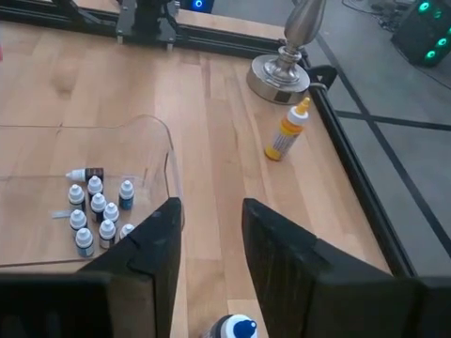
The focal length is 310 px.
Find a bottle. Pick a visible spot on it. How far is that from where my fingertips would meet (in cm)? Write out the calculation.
Where the fingertips would meet: pixel (214, 221), depth ~ 10.9 cm
Bottle: pixel (290, 126), depth ~ 45.7 cm
Ahead = object depth - fingertip depth = 45.7 - 10.9 = 34.8 cm
Right of the fingertips ~ 14.8 cm
Down from the fingertips ~ -8.4 cm
Straight-line distance = sqrt(ahead**2 + right**2 + down**2) = sqrt(34.8**2 + 14.8**2 + (-8.4)**2) = 38.7 cm
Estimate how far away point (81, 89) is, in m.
0.531
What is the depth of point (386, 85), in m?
2.551
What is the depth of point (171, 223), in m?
0.085
